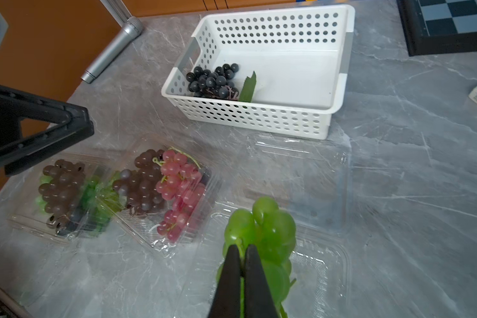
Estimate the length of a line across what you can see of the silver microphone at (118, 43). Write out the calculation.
Physical size ~ 23.0 cm
Opposite edges: (86, 82), (139, 20)
Size in pixels = sqrt((139 - 86)**2 + (82 - 20)**2) = 82 px
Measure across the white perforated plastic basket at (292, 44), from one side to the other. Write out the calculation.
Physical size ~ 22.0 cm
Opposite edges: (247, 127), (265, 10)
Size in pixels = sqrt((265 - 247)**2 + (127 - 10)**2) = 118 px
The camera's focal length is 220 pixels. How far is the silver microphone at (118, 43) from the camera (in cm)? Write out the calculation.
Distance = focal length * physical size / size in pixels = 220 * 23.0 / 82 = 61.7 cm
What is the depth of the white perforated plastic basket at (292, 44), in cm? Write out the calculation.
Distance = focal length * physical size / size in pixels = 220 * 22.0 / 118 = 41.0 cm
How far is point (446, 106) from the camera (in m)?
0.319
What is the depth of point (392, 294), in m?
0.239
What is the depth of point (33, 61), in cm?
57.4
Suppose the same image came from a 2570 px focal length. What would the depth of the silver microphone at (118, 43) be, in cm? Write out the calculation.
Distance = focal length * physical size / size in pixels = 2570 * 23.0 / 82 = 720.9 cm
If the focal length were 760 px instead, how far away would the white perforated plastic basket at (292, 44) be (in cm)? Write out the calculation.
Distance = focal length * physical size / size in pixels = 760 * 22.0 / 118 = 141.7 cm
